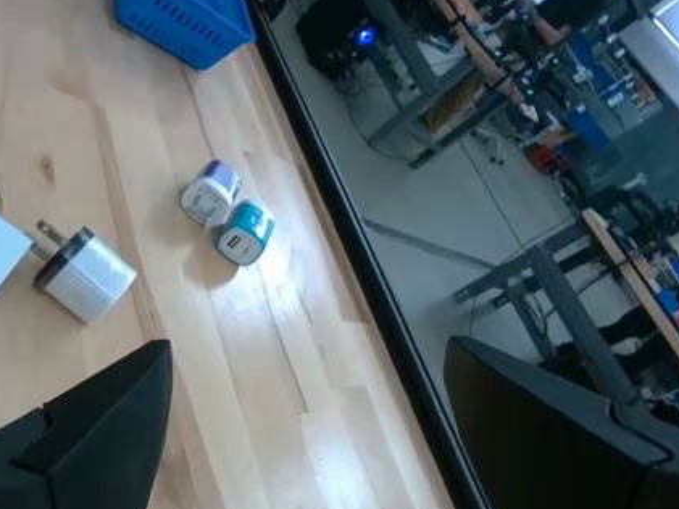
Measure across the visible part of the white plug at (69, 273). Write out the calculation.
Physical size ≈ 3.4 cm
Opposite edges: (53, 297), (96, 236)
Size in the image = √((96 - 53)² + (297 - 236)²) = 75 px
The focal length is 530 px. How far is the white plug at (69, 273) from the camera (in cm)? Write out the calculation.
Depth = focal length × physical size / size in the image = 530 × 3.4 / 75 = 24.0 cm
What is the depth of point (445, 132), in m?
3.65
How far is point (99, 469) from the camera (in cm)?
7.1
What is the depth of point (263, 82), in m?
0.56
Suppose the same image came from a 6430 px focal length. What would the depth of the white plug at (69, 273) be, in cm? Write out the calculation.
Depth = focal length × physical size / size in the image = 6430 × 3.4 / 75 = 291.5 cm
